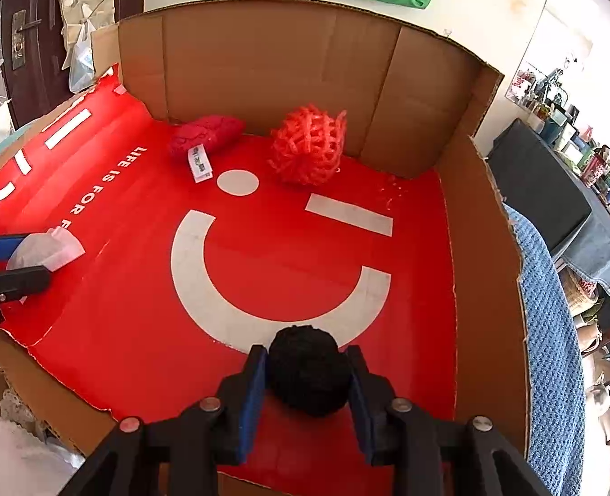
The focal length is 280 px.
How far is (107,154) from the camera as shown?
208 mm

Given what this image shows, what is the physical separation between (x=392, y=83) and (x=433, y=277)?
0.15m

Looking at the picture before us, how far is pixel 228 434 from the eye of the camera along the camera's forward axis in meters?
0.06

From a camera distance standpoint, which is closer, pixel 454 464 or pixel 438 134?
pixel 454 464

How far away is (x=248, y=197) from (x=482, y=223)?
5.99 inches

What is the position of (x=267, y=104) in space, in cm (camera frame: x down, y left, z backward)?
(-13.1, 3.3, -22.5)

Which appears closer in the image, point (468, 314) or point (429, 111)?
point (468, 314)

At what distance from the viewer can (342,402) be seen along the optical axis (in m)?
0.10

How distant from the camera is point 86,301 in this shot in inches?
4.71

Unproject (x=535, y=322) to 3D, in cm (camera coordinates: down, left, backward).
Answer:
(5.5, -19.8, -16.7)

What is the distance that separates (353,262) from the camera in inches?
6.74

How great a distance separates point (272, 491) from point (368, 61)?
0.27 meters

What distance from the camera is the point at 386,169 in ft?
0.79

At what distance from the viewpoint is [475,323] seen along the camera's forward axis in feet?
0.34

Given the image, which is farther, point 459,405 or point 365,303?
point 365,303

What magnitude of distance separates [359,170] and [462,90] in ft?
0.39

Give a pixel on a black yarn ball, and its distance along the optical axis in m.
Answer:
[305,369], 0.095 m

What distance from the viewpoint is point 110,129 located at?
8.35 inches

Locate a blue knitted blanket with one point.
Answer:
(547, 331)
